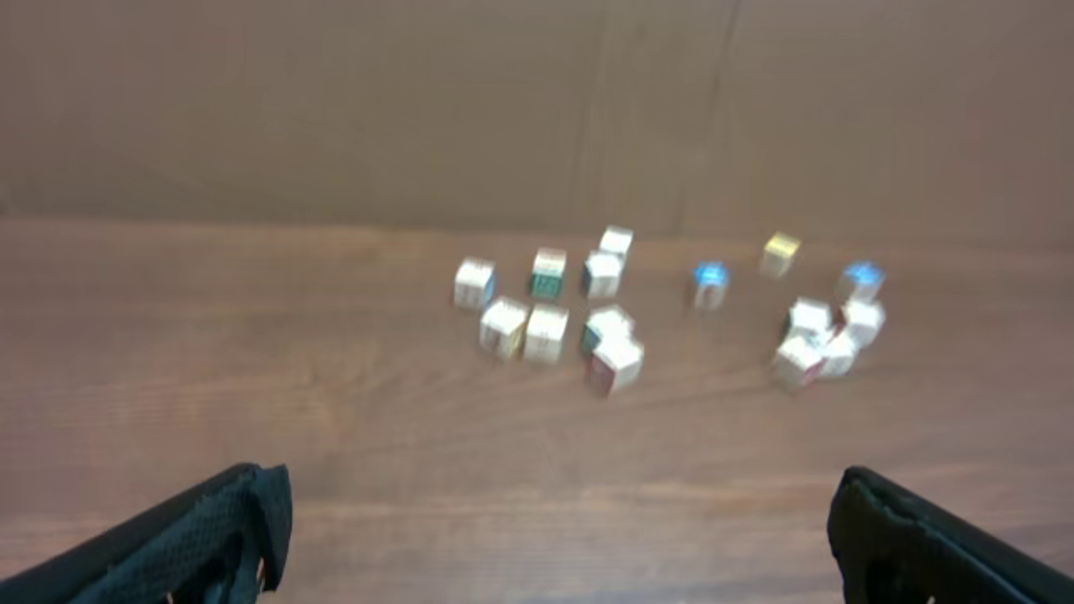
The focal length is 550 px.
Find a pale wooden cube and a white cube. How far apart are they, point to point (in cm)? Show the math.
Pale wooden cube: pixel (781, 249), depth ≈ 62.9 cm
White cube: pixel (546, 328), depth ≈ 46.2 cm
Difference in the image plane ≈ 28.7 cm
Depth difference = 62.9 − 46.2 = 16.7 cm
Straight-line distance = √(difference in the image plane² + depth difference²) = √(28.7² + 16.7²) = 33.2 cm
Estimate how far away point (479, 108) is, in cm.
56.6
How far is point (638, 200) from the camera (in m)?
0.659
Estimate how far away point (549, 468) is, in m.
0.382
